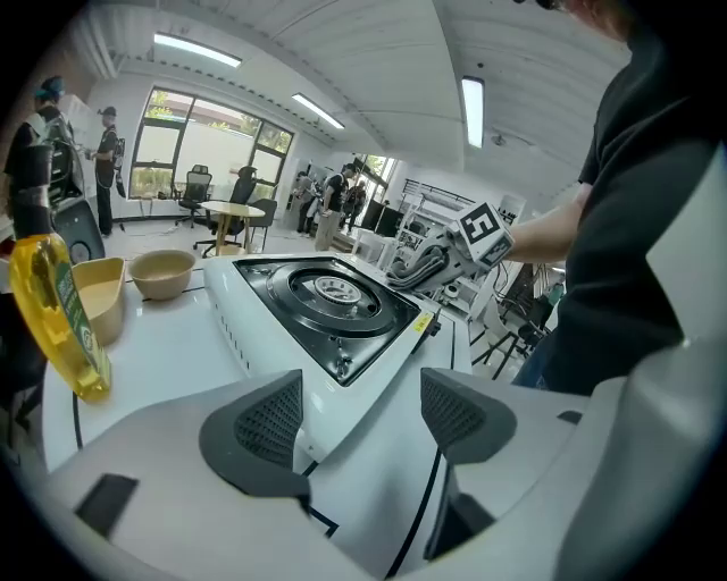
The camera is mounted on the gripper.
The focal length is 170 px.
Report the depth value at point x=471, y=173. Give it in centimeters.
308.1 cm.
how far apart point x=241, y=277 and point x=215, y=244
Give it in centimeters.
239.3 cm.
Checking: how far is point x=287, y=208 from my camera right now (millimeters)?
4256 mm.
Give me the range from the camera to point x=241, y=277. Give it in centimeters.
19.5 cm.
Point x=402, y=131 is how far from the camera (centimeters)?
280.3 cm.
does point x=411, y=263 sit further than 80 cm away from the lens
No.
